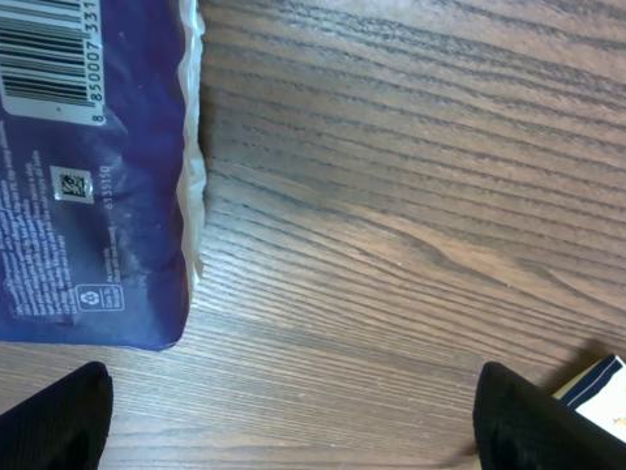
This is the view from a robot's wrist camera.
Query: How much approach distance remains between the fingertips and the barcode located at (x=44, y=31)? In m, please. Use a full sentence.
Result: Along where the gripper points, the separation between its tips and the barcode located at (x=44, y=31) is 0.010 m.
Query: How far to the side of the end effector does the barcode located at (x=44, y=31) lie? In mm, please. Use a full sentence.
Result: For the fingers to line up with the barcode located at (x=44, y=31), the hand should shift 41 mm to the left.
